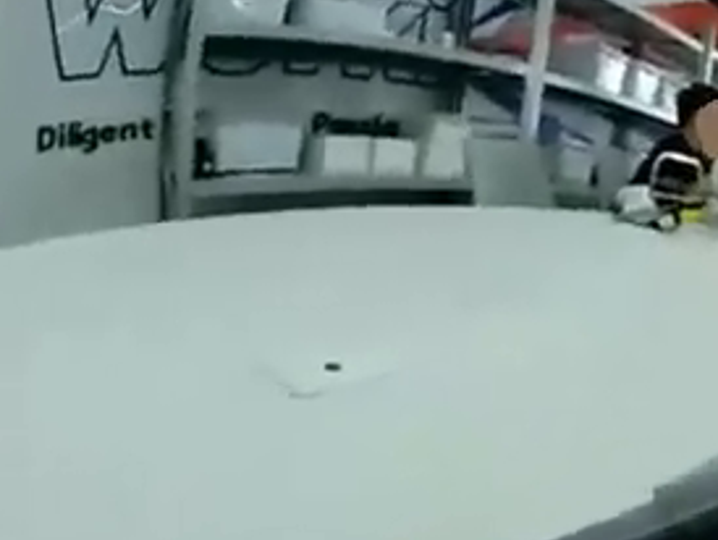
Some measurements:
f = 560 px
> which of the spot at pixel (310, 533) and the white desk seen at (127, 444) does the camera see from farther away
the white desk seen at (127, 444)
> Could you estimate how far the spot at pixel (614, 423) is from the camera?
238 millimeters
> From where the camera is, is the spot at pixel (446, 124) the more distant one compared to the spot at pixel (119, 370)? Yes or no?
yes
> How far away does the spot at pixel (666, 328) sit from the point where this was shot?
388 millimeters
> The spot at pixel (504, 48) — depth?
3003 millimeters
